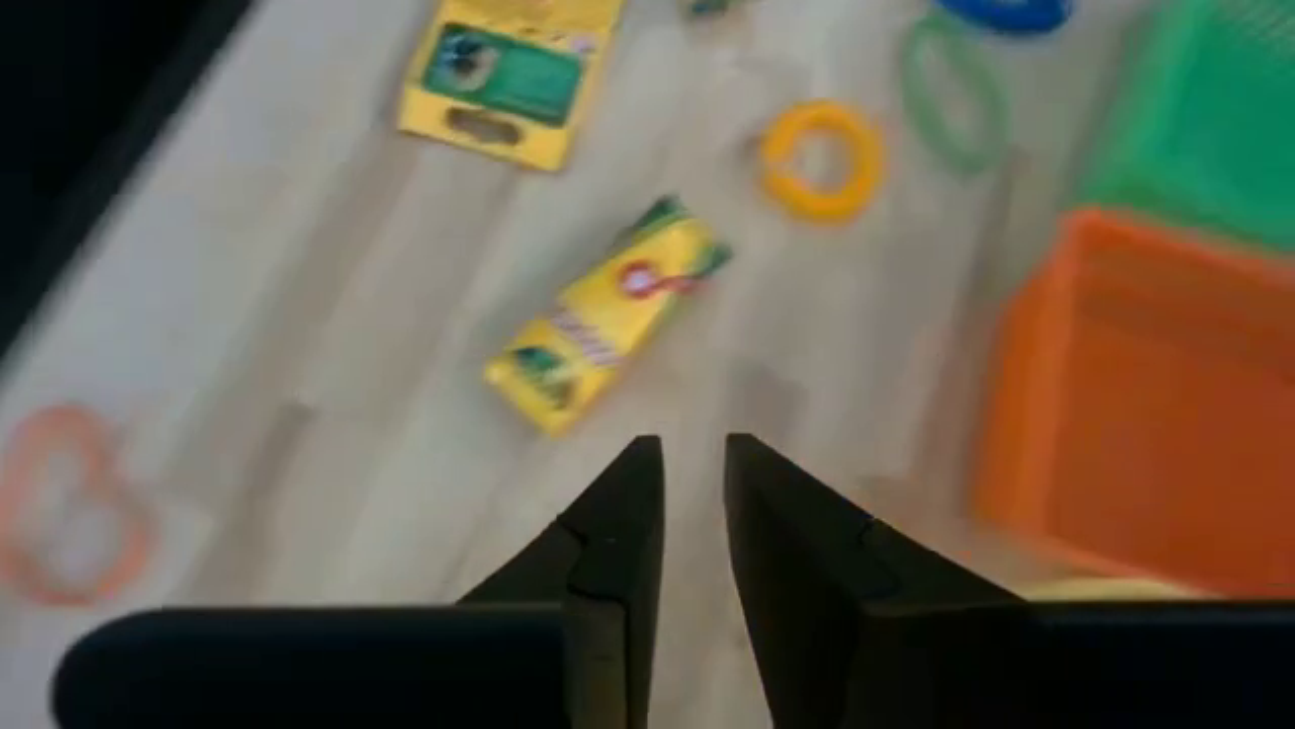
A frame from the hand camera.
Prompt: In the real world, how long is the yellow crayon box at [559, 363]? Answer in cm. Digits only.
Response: 9.4

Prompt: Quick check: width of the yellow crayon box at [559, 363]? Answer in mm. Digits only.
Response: 33

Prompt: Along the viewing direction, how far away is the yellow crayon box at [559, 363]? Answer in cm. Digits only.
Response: 22.6

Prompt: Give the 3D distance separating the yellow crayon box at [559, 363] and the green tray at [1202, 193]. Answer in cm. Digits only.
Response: 22.0

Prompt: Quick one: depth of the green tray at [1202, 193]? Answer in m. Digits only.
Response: 0.214

